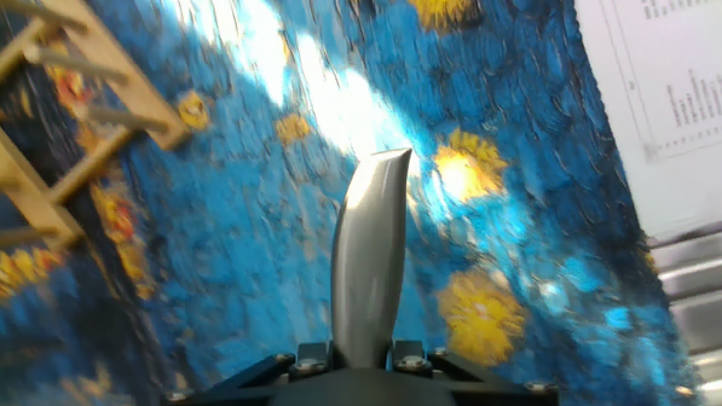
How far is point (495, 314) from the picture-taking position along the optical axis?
0.377 m

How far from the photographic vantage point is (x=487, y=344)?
1.244ft

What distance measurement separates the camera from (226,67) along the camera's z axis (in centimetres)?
38.9

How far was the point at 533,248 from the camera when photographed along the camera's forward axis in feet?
1.215

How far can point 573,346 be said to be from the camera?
371 millimetres

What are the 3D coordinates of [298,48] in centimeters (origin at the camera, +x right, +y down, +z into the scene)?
(-4.4, -10.8, 38.2)

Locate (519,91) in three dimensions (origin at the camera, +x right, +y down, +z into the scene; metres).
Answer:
(0.106, -0.075, 0.364)

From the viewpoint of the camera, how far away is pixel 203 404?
0.373ft

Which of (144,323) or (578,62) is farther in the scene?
(144,323)

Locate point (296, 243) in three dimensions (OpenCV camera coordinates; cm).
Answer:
(-4.6, 2.9, 39.2)

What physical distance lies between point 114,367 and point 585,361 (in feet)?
1.119

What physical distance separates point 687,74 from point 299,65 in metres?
0.255

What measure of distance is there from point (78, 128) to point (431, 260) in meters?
0.274

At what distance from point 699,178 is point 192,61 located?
0.352 m

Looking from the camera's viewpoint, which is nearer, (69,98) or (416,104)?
(416,104)

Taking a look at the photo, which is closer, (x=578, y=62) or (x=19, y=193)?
(x=578, y=62)

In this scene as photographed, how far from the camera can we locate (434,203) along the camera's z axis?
377 mm

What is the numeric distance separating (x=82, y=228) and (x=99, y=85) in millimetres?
107

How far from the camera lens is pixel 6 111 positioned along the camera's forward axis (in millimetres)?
411

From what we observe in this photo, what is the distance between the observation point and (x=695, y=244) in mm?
357

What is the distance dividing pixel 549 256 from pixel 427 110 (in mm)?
129
